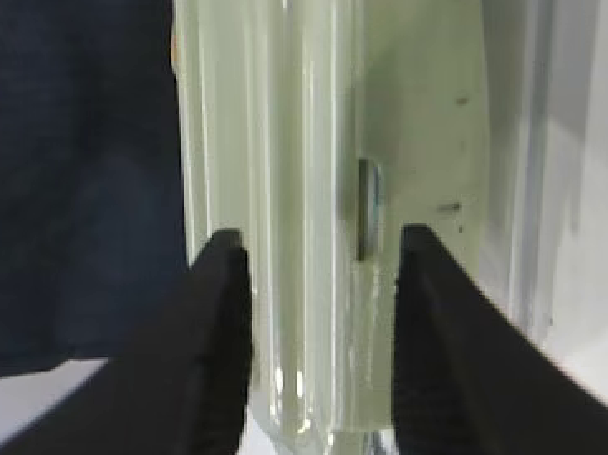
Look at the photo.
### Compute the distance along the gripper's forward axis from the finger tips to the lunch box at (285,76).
around 3 centimetres

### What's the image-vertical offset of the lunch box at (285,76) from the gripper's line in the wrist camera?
2 centimetres up

